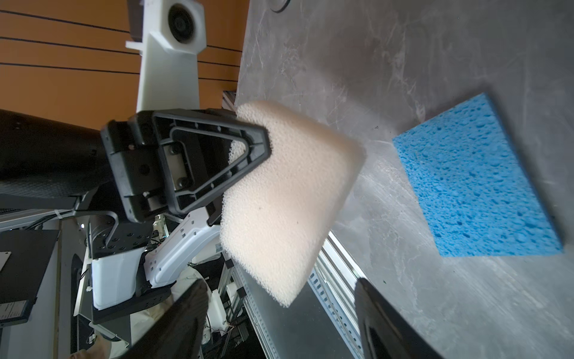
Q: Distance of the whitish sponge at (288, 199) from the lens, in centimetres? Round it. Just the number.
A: 11
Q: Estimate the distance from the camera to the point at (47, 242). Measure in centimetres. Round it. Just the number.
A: 59
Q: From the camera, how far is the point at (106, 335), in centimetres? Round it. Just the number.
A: 50
